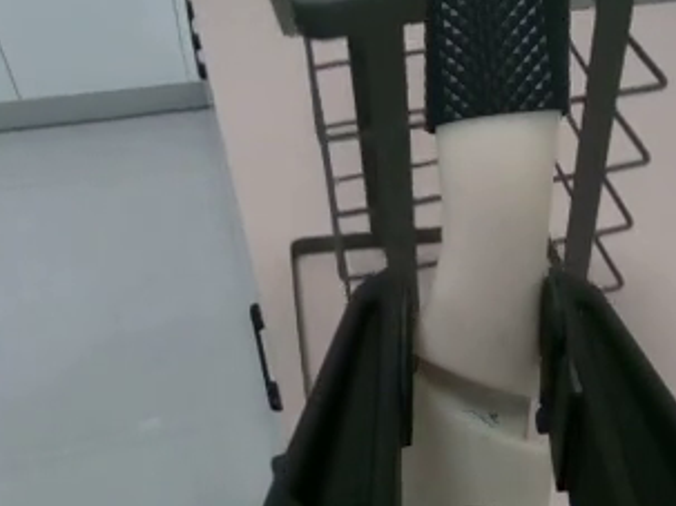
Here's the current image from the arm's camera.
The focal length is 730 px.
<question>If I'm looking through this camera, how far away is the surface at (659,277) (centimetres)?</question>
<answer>Around 35.9 cm</answer>
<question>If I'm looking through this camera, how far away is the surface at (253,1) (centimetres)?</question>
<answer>Around 65.4 cm</answer>
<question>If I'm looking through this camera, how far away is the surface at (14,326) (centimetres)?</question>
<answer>Around 138.3 cm</answer>
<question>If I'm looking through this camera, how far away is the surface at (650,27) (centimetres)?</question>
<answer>Around 55.2 cm</answer>
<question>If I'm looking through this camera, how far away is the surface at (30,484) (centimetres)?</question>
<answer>Around 114.1 cm</answer>
